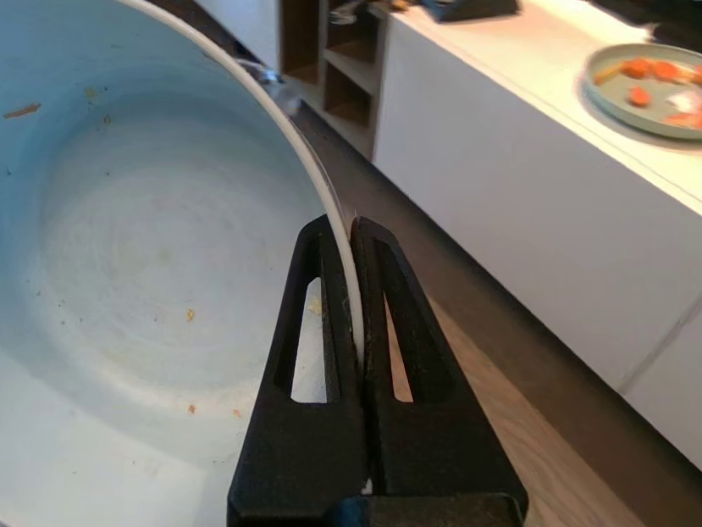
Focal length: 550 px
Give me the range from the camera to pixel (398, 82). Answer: 90.8 cm
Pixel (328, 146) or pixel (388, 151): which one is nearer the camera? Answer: Pixel (388, 151)
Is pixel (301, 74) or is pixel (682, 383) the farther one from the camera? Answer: Pixel (301, 74)
